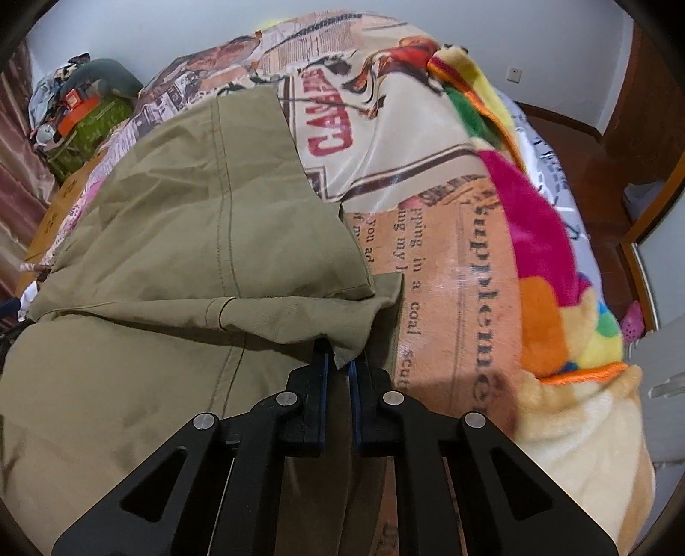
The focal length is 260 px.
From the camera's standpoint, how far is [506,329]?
4.37 inches

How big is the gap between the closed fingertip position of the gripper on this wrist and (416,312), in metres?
0.049

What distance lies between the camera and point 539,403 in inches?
3.34

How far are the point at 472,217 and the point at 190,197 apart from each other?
0.610 feet

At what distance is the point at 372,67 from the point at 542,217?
9.23 inches

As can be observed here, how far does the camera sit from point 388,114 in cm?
17.5

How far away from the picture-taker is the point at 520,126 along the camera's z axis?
0.633ft

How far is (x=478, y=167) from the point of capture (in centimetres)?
15.4

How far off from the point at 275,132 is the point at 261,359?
0.178m

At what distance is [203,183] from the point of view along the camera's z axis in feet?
0.540

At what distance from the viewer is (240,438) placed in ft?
0.207

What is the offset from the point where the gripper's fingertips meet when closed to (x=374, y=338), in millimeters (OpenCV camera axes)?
(20, -8, 7)

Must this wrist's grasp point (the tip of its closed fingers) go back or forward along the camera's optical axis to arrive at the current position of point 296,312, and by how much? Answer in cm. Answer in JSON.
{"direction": "back", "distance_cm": 2.9}

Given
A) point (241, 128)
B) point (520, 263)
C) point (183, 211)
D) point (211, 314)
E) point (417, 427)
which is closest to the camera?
point (417, 427)

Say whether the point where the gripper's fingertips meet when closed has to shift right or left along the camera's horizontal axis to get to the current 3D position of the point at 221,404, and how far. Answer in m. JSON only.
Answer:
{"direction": "left", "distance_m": 0.049}

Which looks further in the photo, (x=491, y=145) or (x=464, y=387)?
(x=491, y=145)

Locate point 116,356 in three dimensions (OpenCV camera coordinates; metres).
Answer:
(-0.115, 0.039, 0.100)

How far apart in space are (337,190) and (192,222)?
106 mm

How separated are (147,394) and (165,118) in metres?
0.584

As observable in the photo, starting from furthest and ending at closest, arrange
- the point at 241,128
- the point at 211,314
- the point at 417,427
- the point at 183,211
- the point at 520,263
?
1. the point at 241,128
2. the point at 183,211
3. the point at 520,263
4. the point at 211,314
5. the point at 417,427

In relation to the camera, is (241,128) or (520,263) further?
(241,128)

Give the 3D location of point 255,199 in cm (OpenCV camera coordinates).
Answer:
(-5.1, -5.4, 15.8)

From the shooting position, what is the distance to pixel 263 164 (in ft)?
0.589

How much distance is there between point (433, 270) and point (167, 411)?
0.155 m

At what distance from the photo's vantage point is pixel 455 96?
0.716ft

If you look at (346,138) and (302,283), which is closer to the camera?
(302,283)

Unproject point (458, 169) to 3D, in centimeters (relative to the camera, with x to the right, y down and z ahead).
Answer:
(8.6, -7.9, 15.6)
